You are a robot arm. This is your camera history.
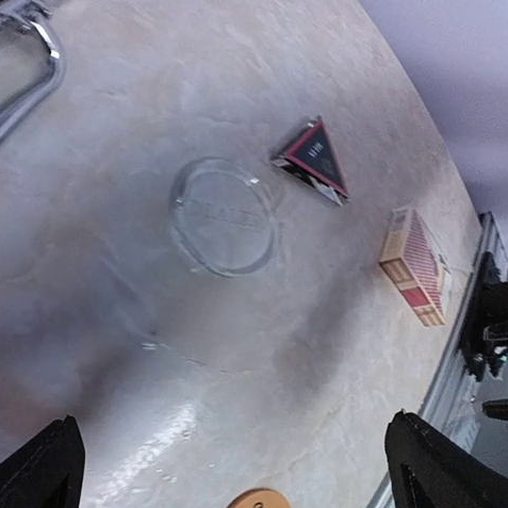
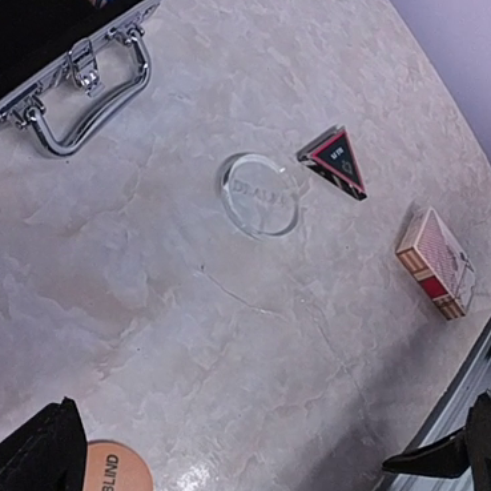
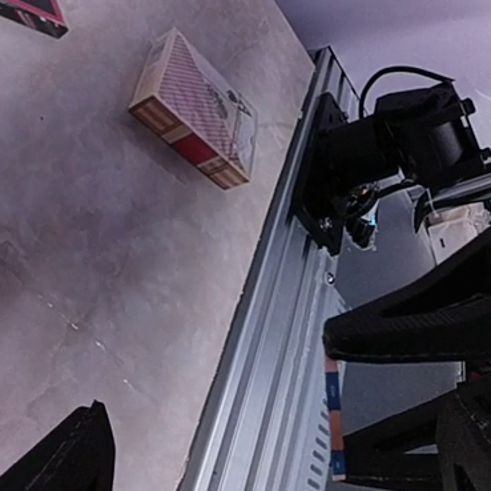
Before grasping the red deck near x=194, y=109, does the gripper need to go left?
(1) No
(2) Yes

(2) Yes

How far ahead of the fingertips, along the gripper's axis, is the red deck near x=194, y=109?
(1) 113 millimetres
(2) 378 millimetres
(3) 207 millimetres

(3) 207 millimetres

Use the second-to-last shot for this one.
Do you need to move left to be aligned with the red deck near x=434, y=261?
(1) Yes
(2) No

(2) No

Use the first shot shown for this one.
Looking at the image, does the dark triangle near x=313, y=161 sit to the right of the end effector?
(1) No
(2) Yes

(2) Yes

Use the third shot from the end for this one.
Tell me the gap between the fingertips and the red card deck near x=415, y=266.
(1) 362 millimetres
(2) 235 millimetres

(2) 235 millimetres

